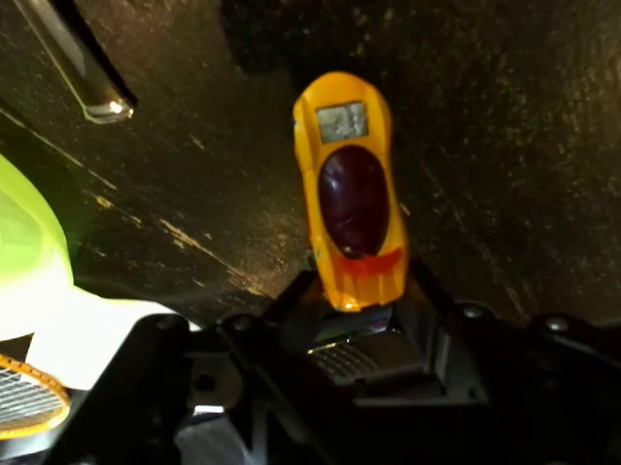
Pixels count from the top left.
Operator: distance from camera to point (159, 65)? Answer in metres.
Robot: Approximately 0.152 m.
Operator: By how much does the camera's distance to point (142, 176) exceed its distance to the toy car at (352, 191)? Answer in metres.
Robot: Approximately 0.053 m.
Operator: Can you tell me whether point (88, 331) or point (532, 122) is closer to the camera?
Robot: Point (532, 122).
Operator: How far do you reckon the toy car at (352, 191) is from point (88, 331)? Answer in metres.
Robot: Approximately 0.224 m.
